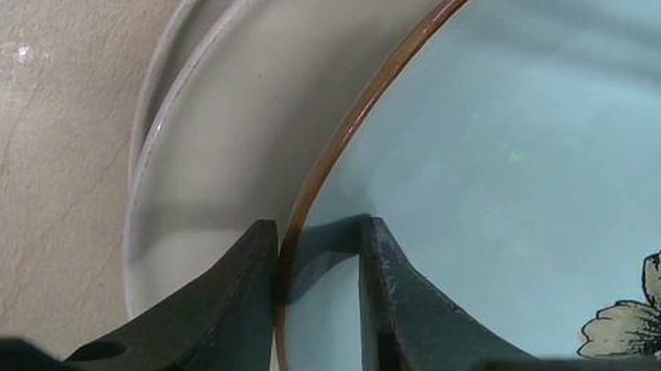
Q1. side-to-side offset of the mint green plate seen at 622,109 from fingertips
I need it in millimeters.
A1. Should be 79 mm right.

